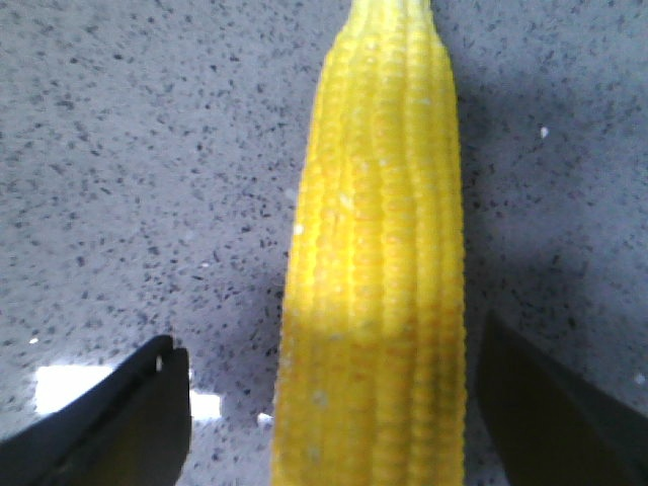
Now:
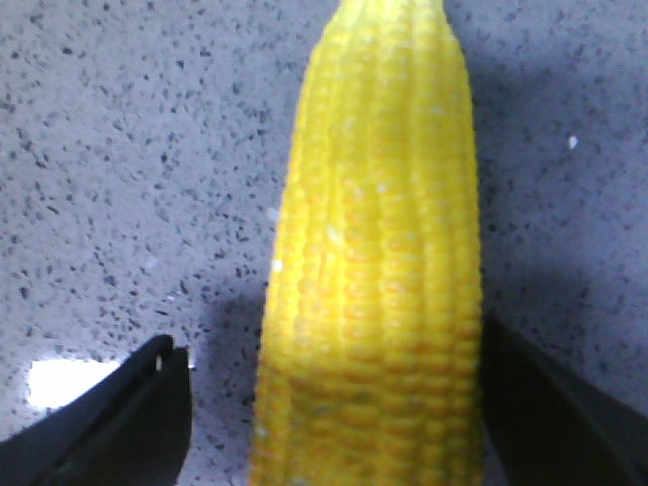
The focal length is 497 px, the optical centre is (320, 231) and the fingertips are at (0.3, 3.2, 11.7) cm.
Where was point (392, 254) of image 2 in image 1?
[391, 214]
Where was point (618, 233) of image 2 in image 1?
[583, 209]
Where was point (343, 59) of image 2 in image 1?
[352, 61]
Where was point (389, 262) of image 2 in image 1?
[389, 221]
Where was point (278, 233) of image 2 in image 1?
[299, 203]
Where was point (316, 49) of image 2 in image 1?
[329, 53]
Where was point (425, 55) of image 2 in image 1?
[417, 57]
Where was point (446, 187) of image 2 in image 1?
[433, 162]
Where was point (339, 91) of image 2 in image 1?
[349, 87]
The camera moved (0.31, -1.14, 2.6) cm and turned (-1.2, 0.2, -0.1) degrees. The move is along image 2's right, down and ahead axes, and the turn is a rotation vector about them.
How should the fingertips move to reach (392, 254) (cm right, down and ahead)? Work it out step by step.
In image 1: (391, 214)
Lens distortion: small
With the camera's turn undone = (391, 214) rotated by (1.2, -0.2, 0.1) degrees = (389, 204)
Disparity in y = 204 - 254 = -50 px
Pixels from centre = 204 - 231 = -27 px
Depth = (focal length × move down - pixels from centre × move ahead) / disparity = (497 × (-1.14) - (-27) × 2.6) / (-50) = (-566.58 - (-70.2)) / (-50) = -496.38 / (-50) = 9.9 cm
Right of the camera = (x - centre x) × depth / focal length = (392 - 320) × 9.9 / 497 = 1.4 cm
Down from the camera = (y - centre y) × depth / focal length = (254 - 231) × 9.9 / 497 = 0.5 cm
From the fingertips = (right, down, depth) - fingertips = (1.4, 0.5, 9.9) - (0.3, 3.2, 11.7) = (1.1, -2.7, -1.8) cm
Between the fingers? no
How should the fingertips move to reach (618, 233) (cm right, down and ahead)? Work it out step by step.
In image 1: (583, 209)
Lens distortion: small
With the camera's turn undone = (583, 209) rotated by (1.2, -0.2, 0.1) degrees = (581, 199)
Disparity in x = 581 - 618 = -37 px
Pixels from centre = 581 - 320 = 261 px
Depth = (focal length × move right - pixels from centre × move ahead) / disparity = (497 × 0.31 - 261 × 2.6) / (-37) = (154.07 - 678.6) / (-37) = -524.53 / (-37) = 14.2 cm
Right of the camera = (x - centre x) × depth / focal length = (618 - 320) × 14.2 / 497 = 8.5 cm
Down from the camera = (y - centre y) × depth / focal length = (233 - 231) × 14.2 / 497 = 0.1 cm
From the fingertips = (right, down, depth) - fingertips = (8.5, 0.1, 14.2) - (0.3, 3.2, 11.7) = (8.2, -3.1, 2.5) cm
Between the fingers? no
